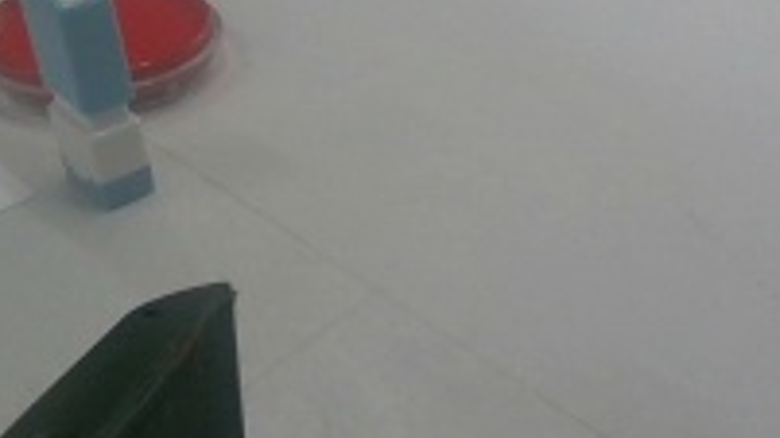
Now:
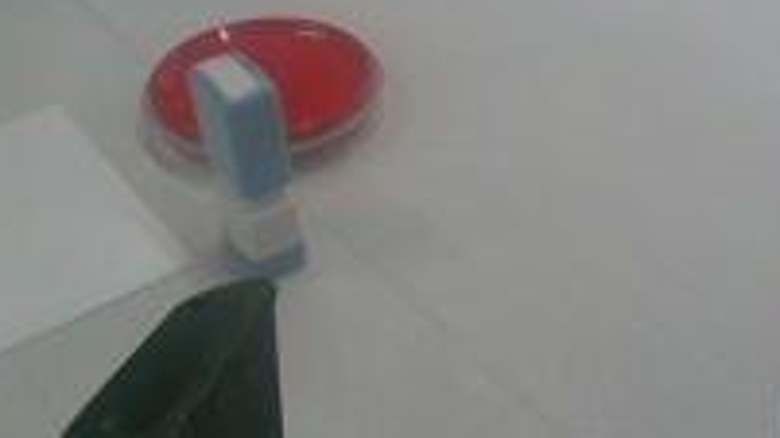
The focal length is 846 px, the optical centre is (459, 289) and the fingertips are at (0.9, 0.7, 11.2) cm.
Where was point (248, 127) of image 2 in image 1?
[84, 33]
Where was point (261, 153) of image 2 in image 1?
[101, 65]
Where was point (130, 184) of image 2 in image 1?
out of view
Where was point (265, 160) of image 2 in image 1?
[106, 74]
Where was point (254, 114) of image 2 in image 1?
[90, 22]
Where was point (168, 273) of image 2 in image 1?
[7, 206]
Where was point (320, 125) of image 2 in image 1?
[159, 65]
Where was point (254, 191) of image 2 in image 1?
[94, 105]
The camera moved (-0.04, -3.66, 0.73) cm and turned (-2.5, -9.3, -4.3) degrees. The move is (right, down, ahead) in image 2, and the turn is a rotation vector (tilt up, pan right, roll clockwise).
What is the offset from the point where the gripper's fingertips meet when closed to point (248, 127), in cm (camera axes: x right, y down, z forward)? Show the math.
In image 1: (84, 33)
Lens distortion: small
Without the rotation = (84, 33) rotated by (2.5, 9.3, 4.3) degrees = (255, -14)
Parallax in y = -14 − 127 = -141 px
Pixels from centre = -14 − 289 = -303 px
Depth = (focal length × move down − pixels from centre × move ahead) / parallax = (846 × (-3.66) − (-303) × 0.73) / (-141) = (-3096.36 − (-221.19)) / (-141) = -2875.17 / (-141) = 20.4 cm
Right of the camera = (x − centre x) × depth / focal length = (248 − 459) × 20.4 / 846 = -5.1 cm
Down from the camera = (y − centre y) × depth / focal length = (127 − 289) × 20.4 / 846 = -3.9 cm
From the fingertips = (right, down, depth) − fingertips = (-5.1, -3.9, 20.4) − (0.9, 0.7, 11.2) = (-6.0, -4.6, 9.2) cm
Between the fingers? no
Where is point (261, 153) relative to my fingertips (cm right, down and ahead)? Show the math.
In image 1: (101, 65)
Lens distortion: small
Without the rotation = (101, 65) rotated by (2.5, 9.3, 4.3) degrees = (268, 17)
Parallax in y = 17 − 153 = -136 px
Pixels from centre = 17 − 289 = -272 px
Depth = (focal length × move down − pixels from centre × move ahead) / parallax = (846 × (-3.66) − (-272) × 0.73) / (-136) = (-3096.36 − (-198.56)) / (-136) = -2897.8 / (-136) = 21.3 cm
Right of the camera = (x − centre x) × depth / focal length = (261 − 459) × 21.3 / 846 = -5.0 cm
Down from the camera = (y − centre y) × depth / focal length = (153 − 289) × 21.3 / 846 = -3.4 cm
From the fingertips = (right, down, depth) − fingertips = (-5.0, -3.4, 21.3) − (0.9, 0.7, 11.2) = (-5.9, -4.1, 10.1) cm
Between the fingers? no
